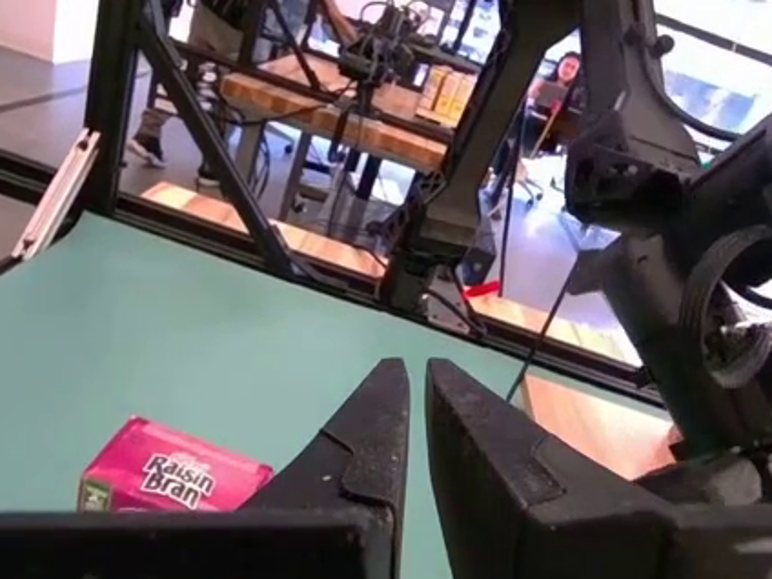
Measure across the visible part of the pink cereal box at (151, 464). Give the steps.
True size ≈ 7.4 cm
Endpoints: (90, 464), (264, 464)
Size in pixels = 264 - 90 = 174 px
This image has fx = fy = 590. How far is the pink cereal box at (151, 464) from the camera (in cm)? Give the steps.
Depth = focal length · true size / size in pixels = 590 · 7.4 / 174 = 25.1 cm
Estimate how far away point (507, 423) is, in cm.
7.9
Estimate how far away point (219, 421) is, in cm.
45.6
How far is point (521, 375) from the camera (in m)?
0.644
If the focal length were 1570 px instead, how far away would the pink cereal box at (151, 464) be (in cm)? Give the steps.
Depth = focal length · true size / size in pixels = 1570 · 7.4 / 174 = 66.8 cm
